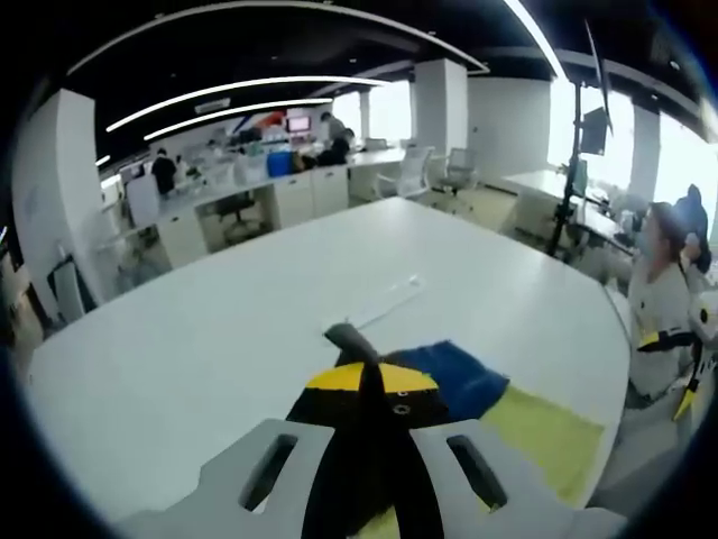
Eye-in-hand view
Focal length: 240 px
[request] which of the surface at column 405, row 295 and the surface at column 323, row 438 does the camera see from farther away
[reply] The surface at column 405, row 295.
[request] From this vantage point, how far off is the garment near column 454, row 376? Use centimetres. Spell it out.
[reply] Thirty-four centimetres.
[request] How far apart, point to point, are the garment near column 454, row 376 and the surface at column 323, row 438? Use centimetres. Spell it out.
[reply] Thirty-five centimetres.
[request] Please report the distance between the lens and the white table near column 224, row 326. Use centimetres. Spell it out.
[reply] Forty-six centimetres.
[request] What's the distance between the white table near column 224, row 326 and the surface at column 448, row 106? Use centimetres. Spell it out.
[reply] Four hundred thirty-nine centimetres.
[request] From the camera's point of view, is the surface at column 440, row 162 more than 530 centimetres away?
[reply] No.
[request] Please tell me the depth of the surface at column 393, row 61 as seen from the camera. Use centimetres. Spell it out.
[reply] Three hundred sixty-three centimetres.
